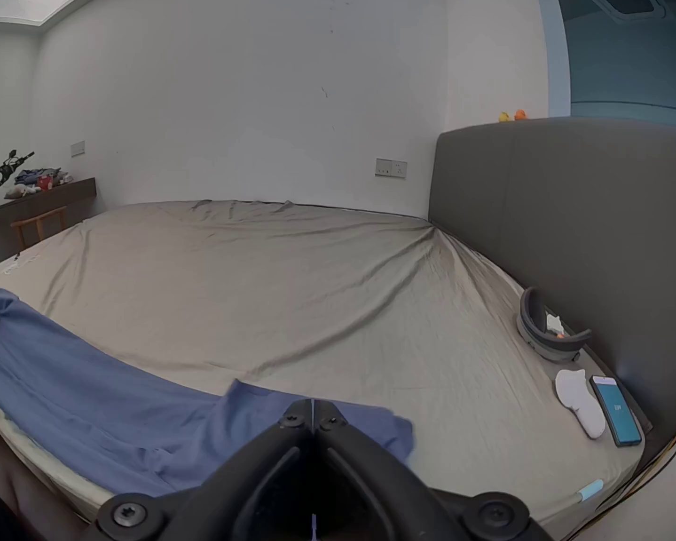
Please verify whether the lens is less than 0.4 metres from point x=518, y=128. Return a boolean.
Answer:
False
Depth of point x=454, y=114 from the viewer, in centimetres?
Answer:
119.0 centimetres.
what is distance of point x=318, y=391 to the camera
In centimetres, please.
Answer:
30.2 centimetres.
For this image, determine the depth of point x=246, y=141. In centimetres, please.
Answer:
131.3 centimetres.
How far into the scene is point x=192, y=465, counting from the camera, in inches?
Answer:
6.6 inches.
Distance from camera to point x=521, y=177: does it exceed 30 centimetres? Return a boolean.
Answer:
True
